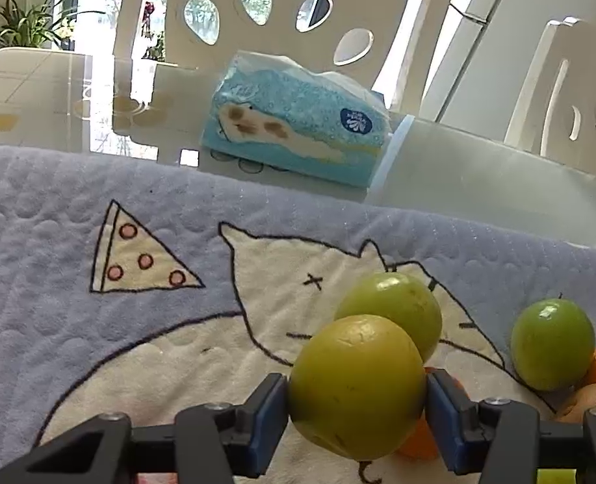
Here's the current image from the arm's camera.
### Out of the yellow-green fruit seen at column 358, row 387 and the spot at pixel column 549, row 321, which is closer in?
yellow-green fruit seen at column 358, row 387

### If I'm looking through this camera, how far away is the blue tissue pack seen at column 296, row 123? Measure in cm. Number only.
33.4

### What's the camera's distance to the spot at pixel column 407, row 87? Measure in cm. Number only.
55.5

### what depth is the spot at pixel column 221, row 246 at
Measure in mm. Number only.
245

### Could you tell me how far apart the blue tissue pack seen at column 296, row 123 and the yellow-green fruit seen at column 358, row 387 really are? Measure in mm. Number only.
245

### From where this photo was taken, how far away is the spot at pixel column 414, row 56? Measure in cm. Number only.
53.8

